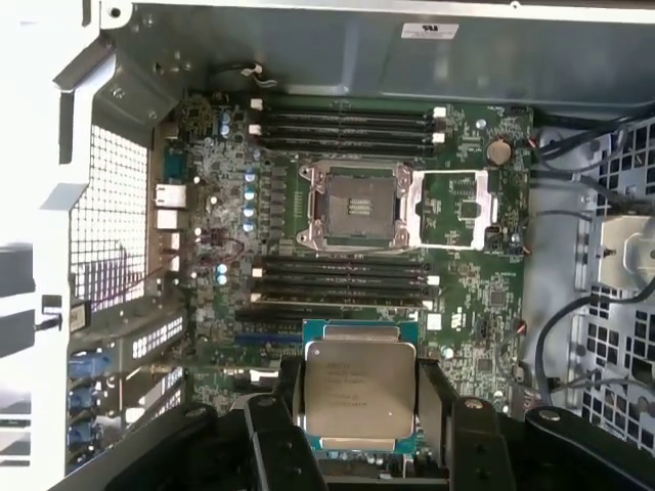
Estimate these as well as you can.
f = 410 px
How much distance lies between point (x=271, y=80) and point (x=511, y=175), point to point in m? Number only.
0.21
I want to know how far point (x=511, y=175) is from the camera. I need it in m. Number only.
0.34
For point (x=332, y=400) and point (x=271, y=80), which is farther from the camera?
point (x=271, y=80)
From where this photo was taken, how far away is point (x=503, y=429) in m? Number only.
0.11
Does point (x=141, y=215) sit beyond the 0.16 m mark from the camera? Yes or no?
yes
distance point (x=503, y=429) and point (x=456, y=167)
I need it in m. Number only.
0.27
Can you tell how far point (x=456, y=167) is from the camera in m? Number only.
0.34
